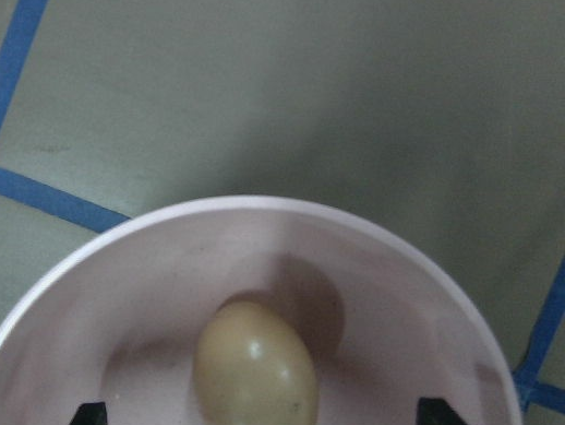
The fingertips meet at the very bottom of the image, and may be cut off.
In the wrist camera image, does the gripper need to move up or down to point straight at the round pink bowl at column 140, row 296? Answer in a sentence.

In this camera frame, the fingers aim at the round pink bowl at column 140, row 296 once they move up.

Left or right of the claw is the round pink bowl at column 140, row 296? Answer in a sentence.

For alignment with the round pink bowl at column 140, row 296, the direction of travel is left.

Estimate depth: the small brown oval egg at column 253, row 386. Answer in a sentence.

Measured from the camera, the small brown oval egg at column 253, row 386 is 17 cm away.

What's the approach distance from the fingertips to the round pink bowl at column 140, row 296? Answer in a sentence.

The round pink bowl at column 140, row 296 lies ahead of the gripper tips, along the gripper axis, by 2 cm.

